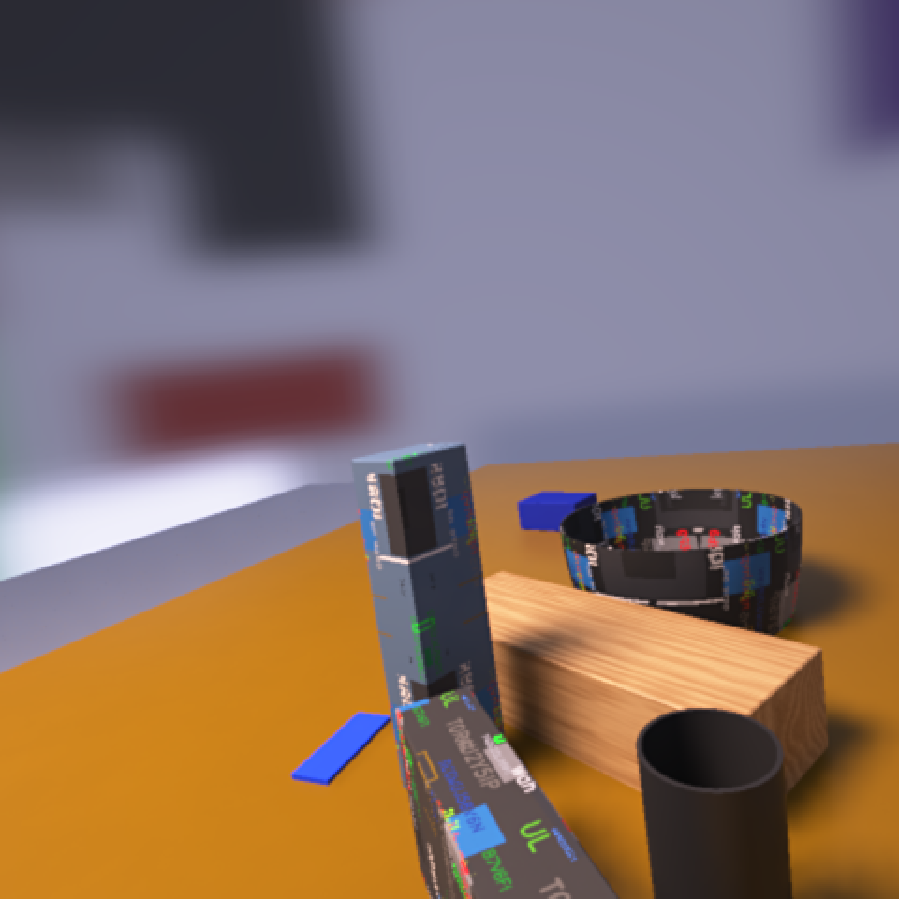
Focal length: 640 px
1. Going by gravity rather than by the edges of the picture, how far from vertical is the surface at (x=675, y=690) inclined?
about 90°
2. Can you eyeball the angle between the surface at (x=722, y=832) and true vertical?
about 1°
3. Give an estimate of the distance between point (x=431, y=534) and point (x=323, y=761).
about 159 millimeters
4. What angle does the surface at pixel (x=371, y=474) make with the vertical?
about 0°
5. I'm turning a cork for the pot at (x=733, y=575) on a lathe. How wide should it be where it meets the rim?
about 179 millimeters
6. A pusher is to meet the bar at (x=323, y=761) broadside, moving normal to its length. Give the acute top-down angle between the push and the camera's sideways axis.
about 28°
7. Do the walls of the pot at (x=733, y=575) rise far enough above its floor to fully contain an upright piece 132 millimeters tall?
no
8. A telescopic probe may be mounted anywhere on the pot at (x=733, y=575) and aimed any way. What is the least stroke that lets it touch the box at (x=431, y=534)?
about 134 millimeters
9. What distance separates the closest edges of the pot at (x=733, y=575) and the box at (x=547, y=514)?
about 171 millimeters
